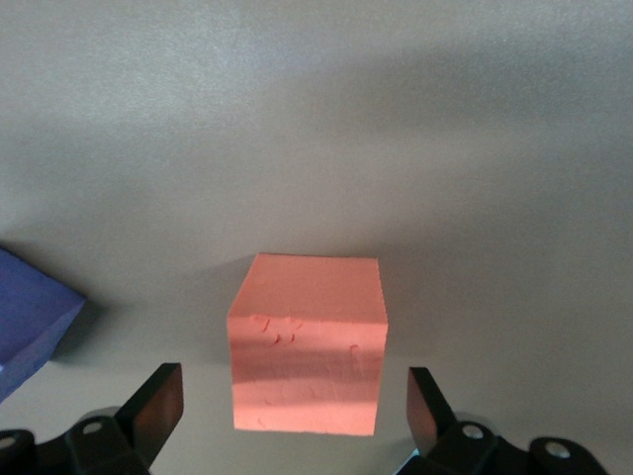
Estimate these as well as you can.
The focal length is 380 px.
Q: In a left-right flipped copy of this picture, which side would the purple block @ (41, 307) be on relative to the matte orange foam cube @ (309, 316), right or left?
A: Right.
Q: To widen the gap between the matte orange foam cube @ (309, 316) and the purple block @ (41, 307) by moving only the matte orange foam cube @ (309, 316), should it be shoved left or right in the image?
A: Right.
